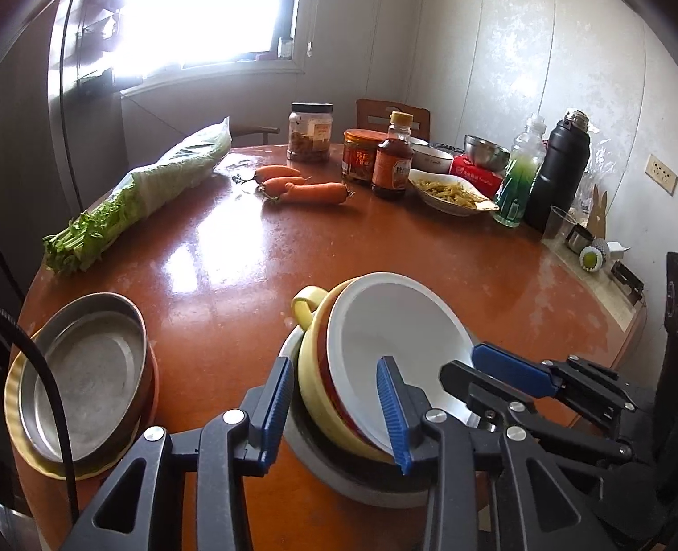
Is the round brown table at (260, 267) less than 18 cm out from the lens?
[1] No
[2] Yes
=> [1] No
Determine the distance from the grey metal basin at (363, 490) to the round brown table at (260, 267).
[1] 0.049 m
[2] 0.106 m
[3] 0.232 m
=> [3] 0.232 m
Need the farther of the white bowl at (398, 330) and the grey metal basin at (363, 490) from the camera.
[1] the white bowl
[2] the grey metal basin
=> [1] the white bowl
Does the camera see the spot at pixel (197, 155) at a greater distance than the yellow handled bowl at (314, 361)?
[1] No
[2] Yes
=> [2] Yes
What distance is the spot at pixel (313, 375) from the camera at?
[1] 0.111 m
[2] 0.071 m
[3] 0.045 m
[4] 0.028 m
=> [1] 0.111 m
